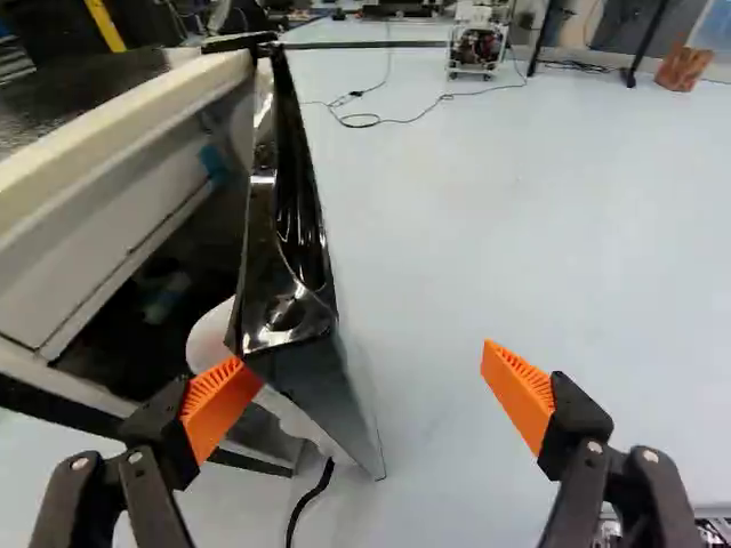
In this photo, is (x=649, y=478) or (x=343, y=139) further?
(x=343, y=139)

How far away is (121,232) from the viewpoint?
312mm

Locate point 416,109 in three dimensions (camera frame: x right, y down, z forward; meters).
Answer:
(0.329, -1.491, 2.279)

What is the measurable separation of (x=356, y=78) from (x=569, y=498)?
11.914 feet

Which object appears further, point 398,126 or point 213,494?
point 398,126

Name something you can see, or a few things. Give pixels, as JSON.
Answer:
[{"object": "door", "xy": [299, 268]}]

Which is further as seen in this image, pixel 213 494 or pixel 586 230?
pixel 586 230

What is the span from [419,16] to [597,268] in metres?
5.848

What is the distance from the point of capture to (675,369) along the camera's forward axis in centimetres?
88.2

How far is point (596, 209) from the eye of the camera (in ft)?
4.567

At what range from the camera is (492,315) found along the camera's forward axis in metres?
1.012

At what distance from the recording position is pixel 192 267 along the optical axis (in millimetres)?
629

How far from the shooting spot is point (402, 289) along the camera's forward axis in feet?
3.551

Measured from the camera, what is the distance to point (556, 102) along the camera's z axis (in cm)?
227.3

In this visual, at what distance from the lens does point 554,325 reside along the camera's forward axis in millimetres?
994

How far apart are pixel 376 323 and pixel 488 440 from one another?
488 mm

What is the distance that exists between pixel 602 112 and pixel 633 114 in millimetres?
241

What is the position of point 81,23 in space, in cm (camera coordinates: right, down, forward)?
(-282.1, -251.0, 236.8)
